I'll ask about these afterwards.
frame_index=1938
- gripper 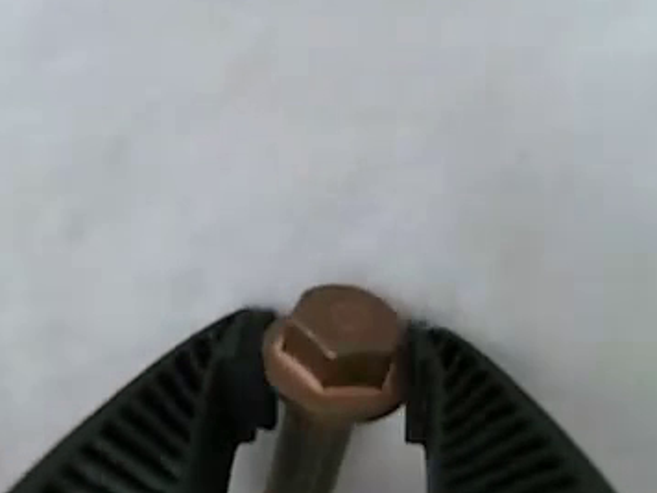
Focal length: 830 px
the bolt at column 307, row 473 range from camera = 0.119 m
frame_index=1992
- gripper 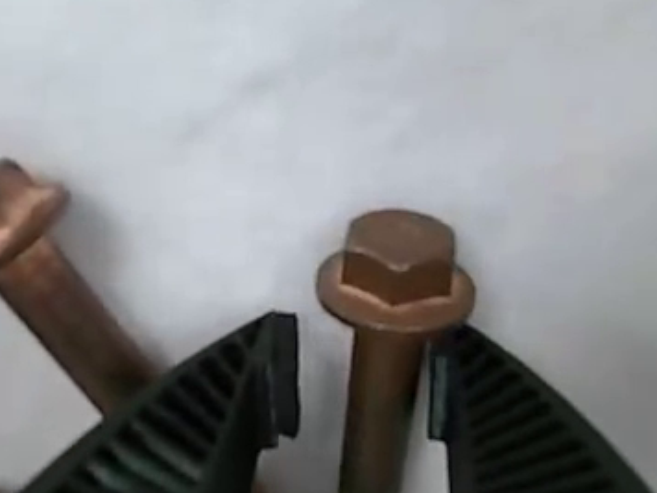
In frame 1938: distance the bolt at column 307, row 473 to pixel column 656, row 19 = 0.075 m
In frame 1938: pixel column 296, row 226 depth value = 0.110 m
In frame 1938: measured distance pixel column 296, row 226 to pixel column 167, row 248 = 0.017 m
